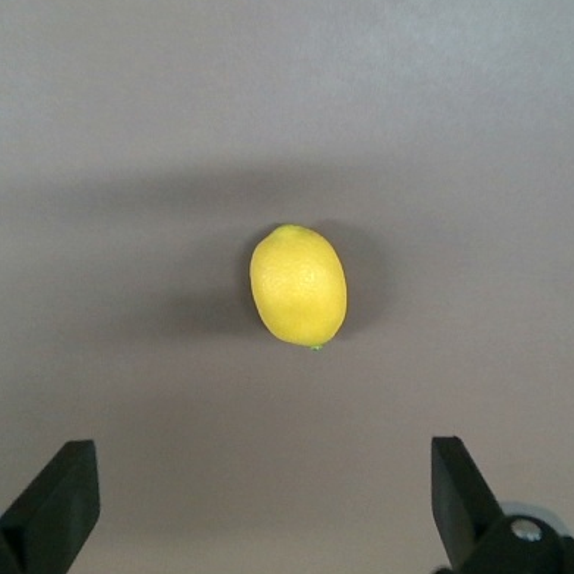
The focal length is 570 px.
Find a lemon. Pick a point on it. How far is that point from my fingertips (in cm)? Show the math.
Where the fingertips would meet: pixel (265, 445), depth ~ 16.4 cm
Lemon: pixel (297, 276), depth ~ 37.4 cm
Ahead = object depth - fingertip depth = 37.4 - 16.4 = 21.0 cm
Right of the fingertips ~ 0.7 cm
Down from the fingertips ~ -3.5 cm
Distance = sqrt(ahead**2 + right**2 + down**2) = sqrt(21.0**2 + 0.7**2 + (-3.5)**2) = 21.3 cm
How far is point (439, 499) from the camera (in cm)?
14.3
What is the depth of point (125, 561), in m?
0.499
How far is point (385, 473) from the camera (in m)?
0.463
